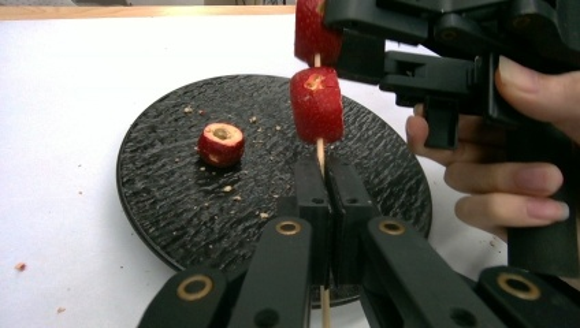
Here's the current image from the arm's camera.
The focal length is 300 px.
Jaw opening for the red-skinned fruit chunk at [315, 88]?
1.8 cm
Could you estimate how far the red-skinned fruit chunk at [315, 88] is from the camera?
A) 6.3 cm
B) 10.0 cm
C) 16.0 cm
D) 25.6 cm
B
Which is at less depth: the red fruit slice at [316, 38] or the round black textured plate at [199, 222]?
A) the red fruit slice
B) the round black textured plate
A
